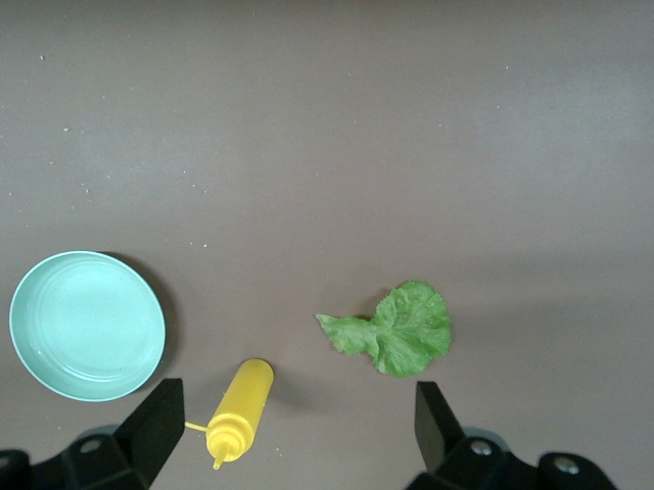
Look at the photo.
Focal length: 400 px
**If the yellow squeeze bottle at x=232, y=426 and the green lettuce leaf got mixed up and traded places, where would the yellow squeeze bottle at x=232, y=426 sit relative to the green lettuce leaf afterward, left or right?
a. right b. left**
a

**Suppose the green lettuce leaf and the yellow squeeze bottle at x=232, y=426 trade spots. Would the green lettuce leaf then be the one farther left in the image?
a. yes b. no**
a

**Scanning the photo bottom row first and moving up, which gets encountered earlier, the yellow squeeze bottle at x=232, y=426 or the green lettuce leaf?
a. the yellow squeeze bottle b. the green lettuce leaf**
a

**If a pan meant to centre the mint green plate at x=87, y=326 went the wrong way, which edge of the view would the mint green plate at x=87, y=326 drift toward, right or left?
a. right b. left**
b

**If you faced the camera, which of your ears, right or left, would be nearer to the mint green plate at x=87, y=326?
a. right b. left**
a

